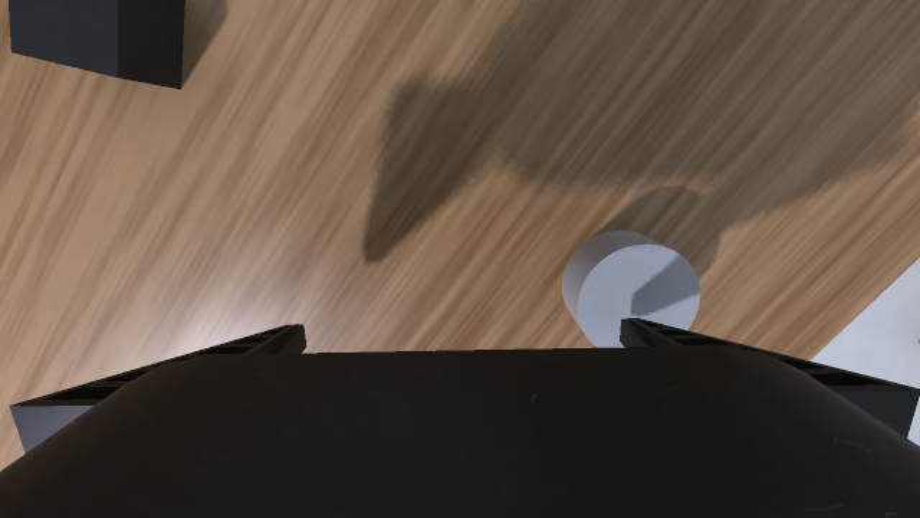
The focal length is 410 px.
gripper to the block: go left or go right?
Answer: left
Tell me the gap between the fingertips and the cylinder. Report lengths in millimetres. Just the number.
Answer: 56
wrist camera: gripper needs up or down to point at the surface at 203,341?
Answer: down
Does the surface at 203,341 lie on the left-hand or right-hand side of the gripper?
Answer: left
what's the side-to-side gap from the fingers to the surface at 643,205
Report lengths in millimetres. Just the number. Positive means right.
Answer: 65
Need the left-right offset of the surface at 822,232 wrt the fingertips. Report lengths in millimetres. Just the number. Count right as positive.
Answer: 132
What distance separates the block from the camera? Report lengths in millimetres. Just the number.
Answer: 107
